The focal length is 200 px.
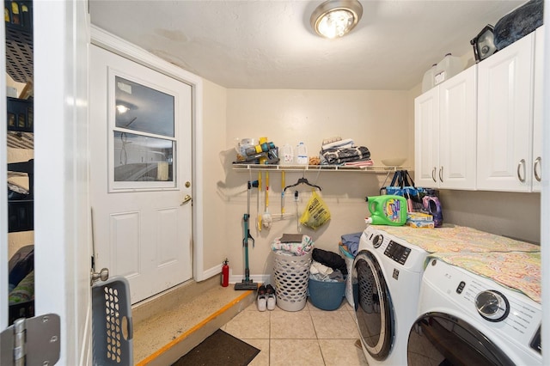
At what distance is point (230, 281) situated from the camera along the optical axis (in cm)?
222

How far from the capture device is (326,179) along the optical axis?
7.54 feet

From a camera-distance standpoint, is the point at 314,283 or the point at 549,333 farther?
the point at 314,283

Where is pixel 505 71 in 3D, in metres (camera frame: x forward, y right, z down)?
(1.05, 1.20, -0.58)

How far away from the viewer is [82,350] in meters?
0.49

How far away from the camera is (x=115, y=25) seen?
134 cm

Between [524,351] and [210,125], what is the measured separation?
7.58ft

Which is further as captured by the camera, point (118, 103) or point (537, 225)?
point (118, 103)

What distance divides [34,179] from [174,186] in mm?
1681

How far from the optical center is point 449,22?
4.28 ft

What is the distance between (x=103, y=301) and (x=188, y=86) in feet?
6.01

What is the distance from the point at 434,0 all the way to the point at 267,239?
226cm

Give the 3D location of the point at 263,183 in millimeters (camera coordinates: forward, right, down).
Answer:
(2279, -131, 5)

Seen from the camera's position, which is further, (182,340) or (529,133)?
(182,340)

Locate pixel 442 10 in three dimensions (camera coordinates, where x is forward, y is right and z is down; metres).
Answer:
(1.21, 1.00, -1.03)

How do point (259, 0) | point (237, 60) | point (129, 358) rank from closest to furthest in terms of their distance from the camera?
point (129, 358)
point (259, 0)
point (237, 60)

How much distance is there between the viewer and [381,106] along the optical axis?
7.54 ft

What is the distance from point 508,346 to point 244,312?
1.83 meters

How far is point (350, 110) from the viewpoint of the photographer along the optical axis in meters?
2.30

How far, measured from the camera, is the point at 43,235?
1.03 ft

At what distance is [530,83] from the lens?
3.11ft

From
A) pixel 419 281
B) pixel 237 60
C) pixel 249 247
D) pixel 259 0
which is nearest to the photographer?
pixel 419 281

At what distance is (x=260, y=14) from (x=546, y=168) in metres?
1.47
